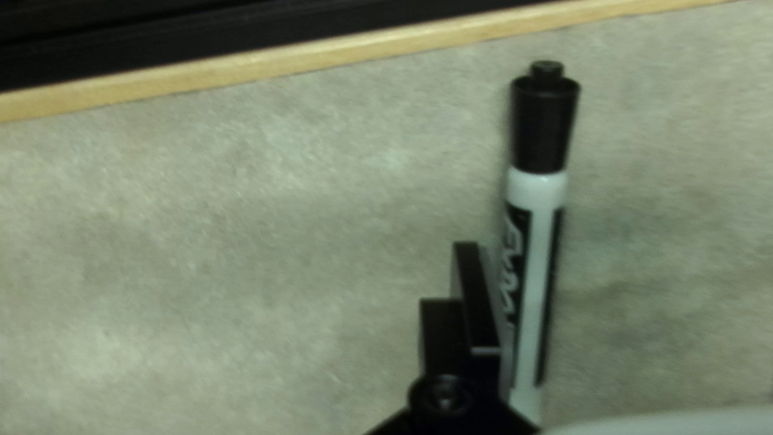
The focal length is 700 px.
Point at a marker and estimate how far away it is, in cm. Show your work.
Location: (546, 92)
Edge pixels: (501, 237), (557, 244)
Apparent size = √((557 - 501)² + (244 - 237)²) = 56 px
Physical size ≈ 1.6 cm
Distance = focal length × physical size / apparent size = 700 × 1.6 / 56 = 20.0 cm
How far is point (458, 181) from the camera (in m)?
0.21
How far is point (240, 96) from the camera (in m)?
0.20
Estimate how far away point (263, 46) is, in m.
0.19
